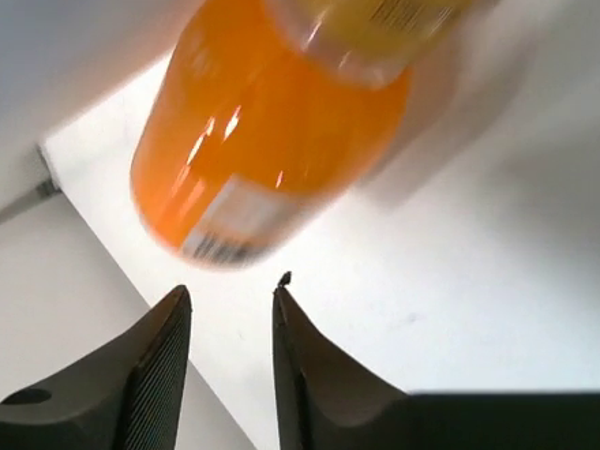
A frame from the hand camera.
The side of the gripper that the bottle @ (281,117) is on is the right.
